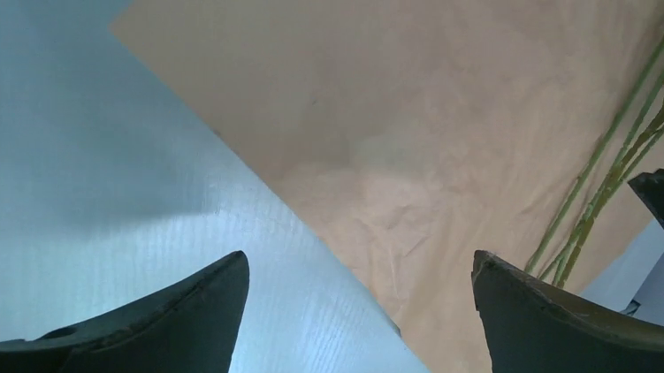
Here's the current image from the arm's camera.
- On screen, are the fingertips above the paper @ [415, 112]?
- Nope
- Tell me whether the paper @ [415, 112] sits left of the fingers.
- Nope
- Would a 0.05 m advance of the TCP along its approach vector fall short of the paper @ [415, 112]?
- Yep
